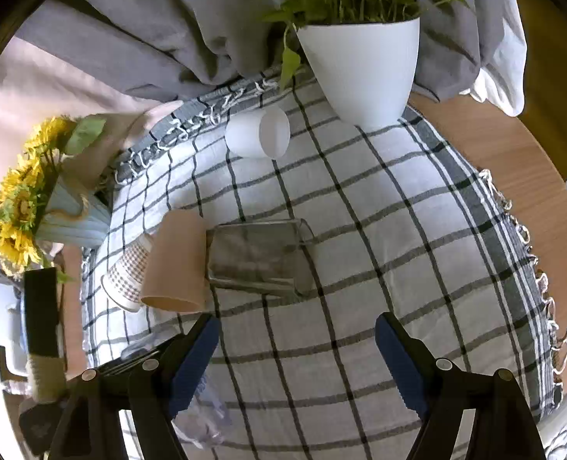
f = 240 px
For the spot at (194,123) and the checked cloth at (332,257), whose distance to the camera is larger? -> The spot at (194,123) is the farther one.
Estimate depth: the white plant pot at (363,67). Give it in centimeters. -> I'd estimate 19.2 cm.
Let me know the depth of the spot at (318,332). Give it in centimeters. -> Maybe 20.6 cm.
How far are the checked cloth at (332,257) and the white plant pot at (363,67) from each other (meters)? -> About 0.201 m, straight-line.
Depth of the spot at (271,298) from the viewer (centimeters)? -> About 23.5 cm.
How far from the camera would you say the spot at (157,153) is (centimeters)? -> The depth is 41.0 cm.
